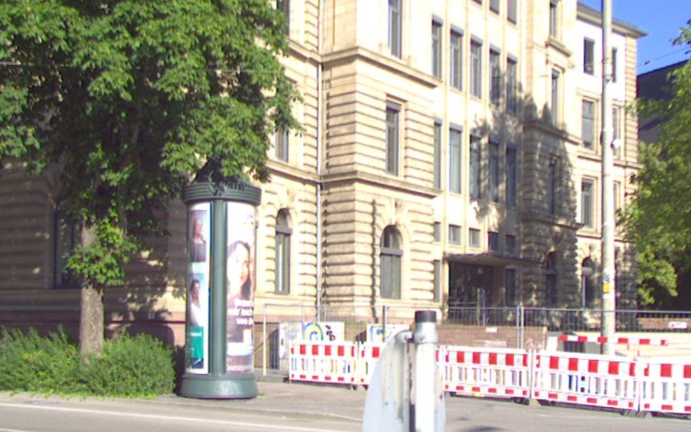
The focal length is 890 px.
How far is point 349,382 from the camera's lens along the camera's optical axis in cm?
2128

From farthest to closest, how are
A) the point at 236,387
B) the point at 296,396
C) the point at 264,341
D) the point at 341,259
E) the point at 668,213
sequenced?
the point at 341,259, the point at 668,213, the point at 264,341, the point at 296,396, the point at 236,387

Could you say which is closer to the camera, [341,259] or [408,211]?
[341,259]

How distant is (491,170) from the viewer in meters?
43.9

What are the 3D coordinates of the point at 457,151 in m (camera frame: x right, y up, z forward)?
(4.90, 2.73, 40.80)

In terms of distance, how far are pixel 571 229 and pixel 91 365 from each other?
34526mm

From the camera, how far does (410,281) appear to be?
3564 centimetres

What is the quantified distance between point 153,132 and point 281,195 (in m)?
14.2

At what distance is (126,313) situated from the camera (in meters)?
25.5

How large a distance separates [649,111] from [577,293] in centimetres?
1924

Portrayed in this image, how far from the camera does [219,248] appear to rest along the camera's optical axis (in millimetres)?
18005

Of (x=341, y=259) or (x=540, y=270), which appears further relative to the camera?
(x=540, y=270)

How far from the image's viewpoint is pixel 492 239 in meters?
43.5

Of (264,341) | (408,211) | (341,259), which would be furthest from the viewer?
(408,211)

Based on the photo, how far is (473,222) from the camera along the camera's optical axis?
41433 millimetres

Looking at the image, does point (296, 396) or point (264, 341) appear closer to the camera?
point (296, 396)

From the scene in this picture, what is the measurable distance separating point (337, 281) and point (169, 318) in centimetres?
943

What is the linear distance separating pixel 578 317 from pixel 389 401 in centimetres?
3513

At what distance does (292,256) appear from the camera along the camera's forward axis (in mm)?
32601

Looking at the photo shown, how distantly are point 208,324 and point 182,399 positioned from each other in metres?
1.70

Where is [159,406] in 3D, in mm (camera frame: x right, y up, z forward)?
(-3673, -3653, 17064)

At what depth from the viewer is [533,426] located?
14557 mm

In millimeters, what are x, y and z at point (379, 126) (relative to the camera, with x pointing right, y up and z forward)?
(1260, 3306, 34623)
